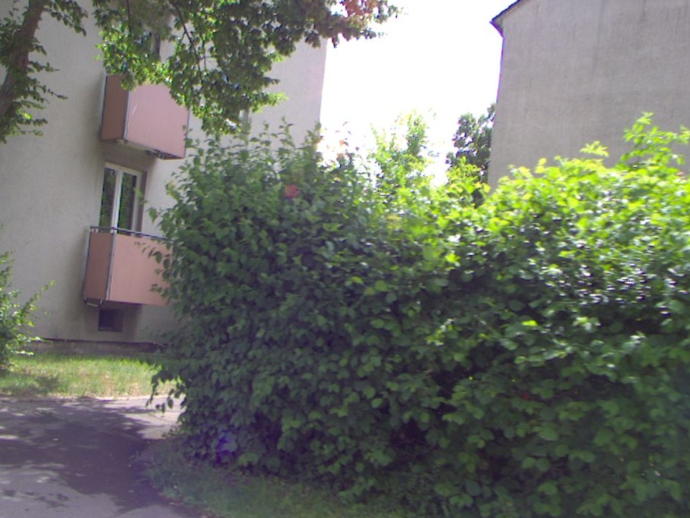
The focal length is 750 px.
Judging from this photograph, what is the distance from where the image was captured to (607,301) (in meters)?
4.69

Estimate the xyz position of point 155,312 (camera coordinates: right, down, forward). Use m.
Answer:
(-3.69, 1.00, 14.17)

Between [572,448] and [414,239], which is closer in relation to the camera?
[572,448]

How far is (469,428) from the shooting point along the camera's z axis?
4901 millimetres

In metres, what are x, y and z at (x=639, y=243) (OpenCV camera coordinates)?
(1.87, -0.09, 5.12)

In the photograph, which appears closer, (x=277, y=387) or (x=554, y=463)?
(x=554, y=463)

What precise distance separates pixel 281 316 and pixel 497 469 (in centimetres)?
190

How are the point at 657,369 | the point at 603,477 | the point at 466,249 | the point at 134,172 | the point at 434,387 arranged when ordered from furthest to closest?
the point at 134,172 → the point at 466,249 → the point at 434,387 → the point at 603,477 → the point at 657,369

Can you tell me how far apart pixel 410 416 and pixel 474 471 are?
1.75ft

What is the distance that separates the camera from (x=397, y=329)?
16.9 feet

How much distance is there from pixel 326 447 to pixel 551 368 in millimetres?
1605

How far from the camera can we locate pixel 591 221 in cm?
541

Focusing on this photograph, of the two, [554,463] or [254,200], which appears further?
[254,200]

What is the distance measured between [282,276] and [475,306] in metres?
1.35

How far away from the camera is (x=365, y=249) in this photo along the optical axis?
5456 mm

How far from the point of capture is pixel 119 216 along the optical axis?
44.6ft

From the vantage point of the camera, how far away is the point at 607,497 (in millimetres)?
4598

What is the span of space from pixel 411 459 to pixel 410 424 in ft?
1.82

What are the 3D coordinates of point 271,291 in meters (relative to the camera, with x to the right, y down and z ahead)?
(-0.53, 0.22, 5.29)

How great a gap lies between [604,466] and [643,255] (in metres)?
1.23

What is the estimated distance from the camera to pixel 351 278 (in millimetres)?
5191

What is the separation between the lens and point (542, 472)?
4.69 m

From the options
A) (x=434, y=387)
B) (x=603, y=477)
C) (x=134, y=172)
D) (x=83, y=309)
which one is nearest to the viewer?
(x=603, y=477)
